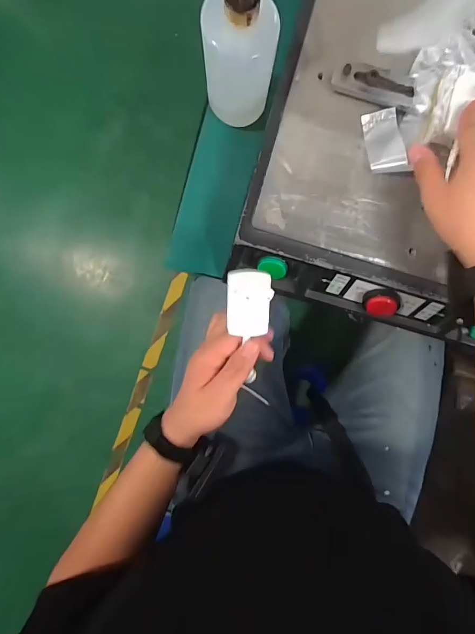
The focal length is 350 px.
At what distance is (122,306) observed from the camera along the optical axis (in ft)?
3.83

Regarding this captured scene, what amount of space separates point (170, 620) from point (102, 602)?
0.07 meters

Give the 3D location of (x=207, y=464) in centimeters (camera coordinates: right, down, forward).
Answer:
(-3.1, 15.8, 38.6)

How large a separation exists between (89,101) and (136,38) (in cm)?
22.6

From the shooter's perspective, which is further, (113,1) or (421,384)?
(113,1)

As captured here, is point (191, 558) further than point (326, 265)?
Yes

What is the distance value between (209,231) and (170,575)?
0.40 meters

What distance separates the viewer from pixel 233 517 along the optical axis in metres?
0.46

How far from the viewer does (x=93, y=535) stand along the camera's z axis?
0.39 meters

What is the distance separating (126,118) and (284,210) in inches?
36.16

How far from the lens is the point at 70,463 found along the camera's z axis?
1.17 metres

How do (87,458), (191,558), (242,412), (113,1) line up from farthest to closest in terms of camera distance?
(87,458)
(113,1)
(242,412)
(191,558)

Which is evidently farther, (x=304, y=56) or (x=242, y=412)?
(x=242, y=412)

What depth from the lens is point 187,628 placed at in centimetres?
39.9

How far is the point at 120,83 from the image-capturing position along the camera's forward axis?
100.2cm

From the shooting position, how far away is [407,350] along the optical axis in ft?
1.90

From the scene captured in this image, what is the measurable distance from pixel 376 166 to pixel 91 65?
3.165 feet

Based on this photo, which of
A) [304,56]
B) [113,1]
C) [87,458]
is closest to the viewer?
[304,56]

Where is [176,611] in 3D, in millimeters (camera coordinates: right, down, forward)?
(-64, 320, 400)

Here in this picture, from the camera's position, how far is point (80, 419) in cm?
116.0

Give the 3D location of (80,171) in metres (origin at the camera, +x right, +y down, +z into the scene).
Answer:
(-0.455, -0.431, 1.046)

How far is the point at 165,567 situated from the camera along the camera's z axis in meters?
0.41

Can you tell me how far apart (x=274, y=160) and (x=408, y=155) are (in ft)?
0.45
